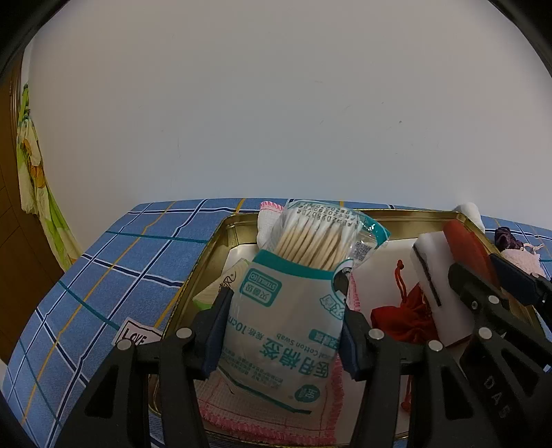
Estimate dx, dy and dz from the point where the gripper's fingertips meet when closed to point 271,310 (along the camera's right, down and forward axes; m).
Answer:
(-0.003, -0.002, -0.041)

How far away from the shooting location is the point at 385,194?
29.7cm

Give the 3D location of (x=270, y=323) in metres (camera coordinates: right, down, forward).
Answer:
(-0.003, 0.038, 0.087)

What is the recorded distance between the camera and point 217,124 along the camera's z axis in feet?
0.971

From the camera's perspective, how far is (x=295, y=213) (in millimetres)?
121

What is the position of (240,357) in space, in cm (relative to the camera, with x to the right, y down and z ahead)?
(-1.7, 5.4, 8.3)

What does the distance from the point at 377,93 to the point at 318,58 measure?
0.093 meters

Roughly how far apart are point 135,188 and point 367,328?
522mm

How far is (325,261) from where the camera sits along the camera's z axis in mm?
101

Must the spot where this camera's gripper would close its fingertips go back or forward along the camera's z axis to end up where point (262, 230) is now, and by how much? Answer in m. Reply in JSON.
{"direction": "forward", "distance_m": 0.053}

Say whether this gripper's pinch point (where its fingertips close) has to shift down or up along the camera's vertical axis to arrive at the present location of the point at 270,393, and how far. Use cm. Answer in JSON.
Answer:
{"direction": "down", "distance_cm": 3.3}

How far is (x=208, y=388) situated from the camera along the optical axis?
0.331 ft

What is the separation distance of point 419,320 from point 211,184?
363 millimetres

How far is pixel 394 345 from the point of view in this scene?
0.219ft

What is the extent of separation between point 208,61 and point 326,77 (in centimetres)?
18.3

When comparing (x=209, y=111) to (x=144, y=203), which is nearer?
(x=209, y=111)

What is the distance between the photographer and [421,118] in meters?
0.215

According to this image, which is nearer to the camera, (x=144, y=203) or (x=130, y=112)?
(x=130, y=112)

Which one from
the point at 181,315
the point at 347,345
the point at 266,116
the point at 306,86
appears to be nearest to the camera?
the point at 347,345

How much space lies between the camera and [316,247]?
106mm

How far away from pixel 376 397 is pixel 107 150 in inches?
23.72

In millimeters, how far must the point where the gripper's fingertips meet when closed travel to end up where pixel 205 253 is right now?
83

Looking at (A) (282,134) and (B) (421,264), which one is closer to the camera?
(B) (421,264)

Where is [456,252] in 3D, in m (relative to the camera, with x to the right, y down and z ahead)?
(0.122, 0.011, 0.106)

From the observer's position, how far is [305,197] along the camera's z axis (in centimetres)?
33.5

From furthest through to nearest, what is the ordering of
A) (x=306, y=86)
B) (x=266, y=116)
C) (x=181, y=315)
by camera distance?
(x=266, y=116)
(x=306, y=86)
(x=181, y=315)

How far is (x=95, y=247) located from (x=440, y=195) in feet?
2.058
